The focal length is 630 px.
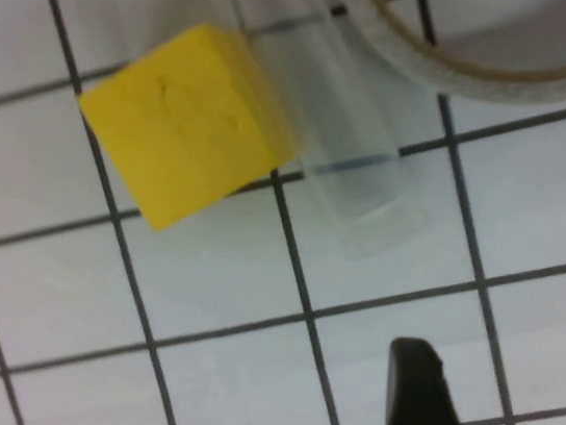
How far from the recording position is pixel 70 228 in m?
0.19

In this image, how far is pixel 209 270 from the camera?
182 mm

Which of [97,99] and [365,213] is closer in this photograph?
[97,99]

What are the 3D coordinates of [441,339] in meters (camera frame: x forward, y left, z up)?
(0.177, -0.045, -0.036)

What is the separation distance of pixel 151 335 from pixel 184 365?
13 mm

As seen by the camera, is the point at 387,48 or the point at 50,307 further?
the point at 50,307

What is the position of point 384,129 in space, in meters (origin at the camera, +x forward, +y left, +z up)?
(0.171, -0.027, 0.022)

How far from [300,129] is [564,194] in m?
0.07

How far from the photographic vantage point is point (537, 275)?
0.562 ft

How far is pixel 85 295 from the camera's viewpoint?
18.9cm

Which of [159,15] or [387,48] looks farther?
[159,15]

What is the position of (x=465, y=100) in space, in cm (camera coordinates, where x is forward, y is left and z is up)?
(16.8, -4.8, 3.0)

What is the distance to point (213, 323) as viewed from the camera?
184 millimetres

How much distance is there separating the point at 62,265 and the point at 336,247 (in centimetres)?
8.1

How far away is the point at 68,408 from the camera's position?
19.4 cm

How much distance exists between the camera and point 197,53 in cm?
14.2

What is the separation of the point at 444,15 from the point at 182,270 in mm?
100

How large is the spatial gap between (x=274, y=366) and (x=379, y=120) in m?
0.08

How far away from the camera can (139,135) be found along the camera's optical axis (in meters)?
0.15

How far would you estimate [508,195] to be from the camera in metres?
0.17

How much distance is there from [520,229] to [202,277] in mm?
89
